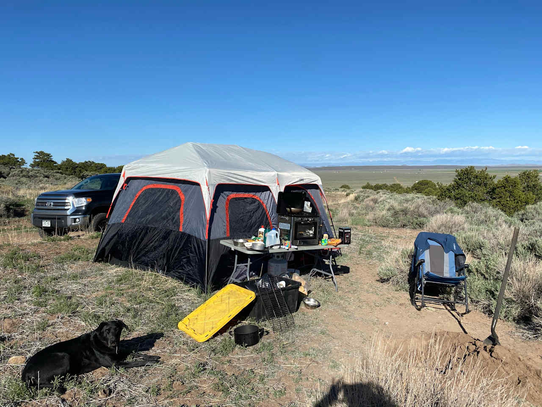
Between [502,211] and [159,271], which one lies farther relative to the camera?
[502,211]

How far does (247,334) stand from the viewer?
14.4 ft

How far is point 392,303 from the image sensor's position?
6254 mm

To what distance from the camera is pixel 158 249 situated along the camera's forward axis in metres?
6.96

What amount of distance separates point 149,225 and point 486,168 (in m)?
13.1

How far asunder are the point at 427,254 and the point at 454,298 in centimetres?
88

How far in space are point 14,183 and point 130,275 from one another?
71.3ft

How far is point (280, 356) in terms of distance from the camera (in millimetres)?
4270

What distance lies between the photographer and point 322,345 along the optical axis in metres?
4.60

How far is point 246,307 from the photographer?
16.9ft

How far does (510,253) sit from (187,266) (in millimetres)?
4909

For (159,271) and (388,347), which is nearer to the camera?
(388,347)

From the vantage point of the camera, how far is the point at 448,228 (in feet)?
37.1

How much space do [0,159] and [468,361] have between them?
135 ft

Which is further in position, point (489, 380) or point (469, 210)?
point (469, 210)

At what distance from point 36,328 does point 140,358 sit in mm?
1677

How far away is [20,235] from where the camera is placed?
10.1 m

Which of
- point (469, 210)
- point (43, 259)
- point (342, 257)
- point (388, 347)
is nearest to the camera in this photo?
point (388, 347)

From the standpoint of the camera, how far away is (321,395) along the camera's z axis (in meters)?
3.34

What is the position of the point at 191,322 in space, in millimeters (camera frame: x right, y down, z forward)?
(-1064, 1584, 4719)

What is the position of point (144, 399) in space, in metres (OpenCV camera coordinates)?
(-1.19, 1.85, 3.34)

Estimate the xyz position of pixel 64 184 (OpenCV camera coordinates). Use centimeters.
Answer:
(-1409, -132, 2420)

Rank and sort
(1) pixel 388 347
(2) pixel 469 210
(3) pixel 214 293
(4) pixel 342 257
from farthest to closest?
(2) pixel 469 210
(4) pixel 342 257
(3) pixel 214 293
(1) pixel 388 347
